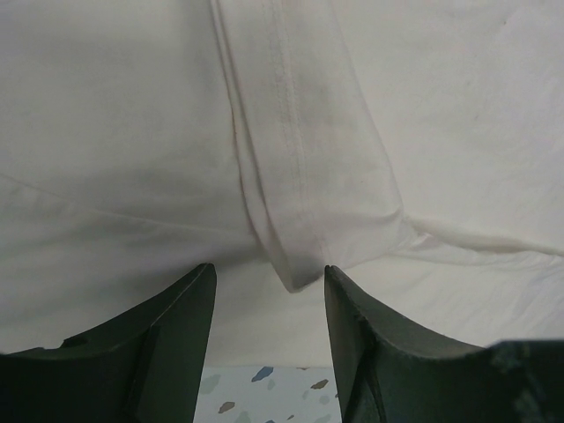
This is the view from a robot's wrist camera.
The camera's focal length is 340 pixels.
What's the camera's distance to the cream shirt at (308, 176)? [inches] A rough figure will do. Say it as you would aloud. -> Six inches.
Figure out whether the cream shirt at (308, 176) lies left or right of the hand. -> Right.
